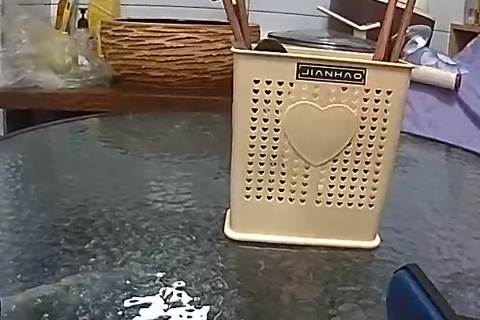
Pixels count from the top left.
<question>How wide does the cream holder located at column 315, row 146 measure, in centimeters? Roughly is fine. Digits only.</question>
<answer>13</answer>
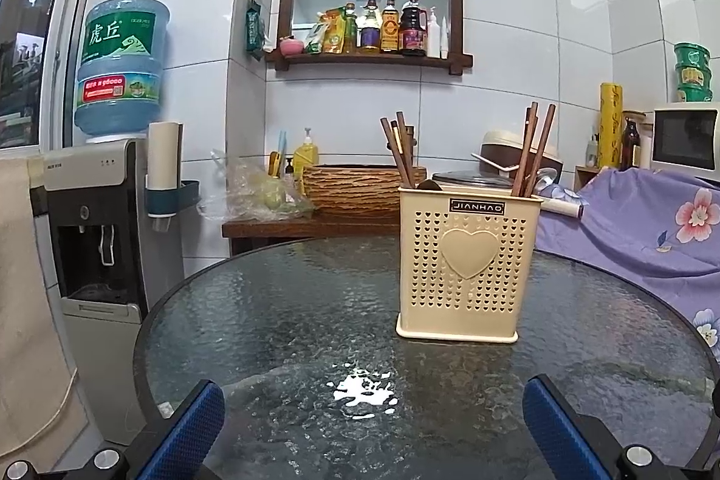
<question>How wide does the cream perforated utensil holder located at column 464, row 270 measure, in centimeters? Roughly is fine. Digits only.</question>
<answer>13</answer>
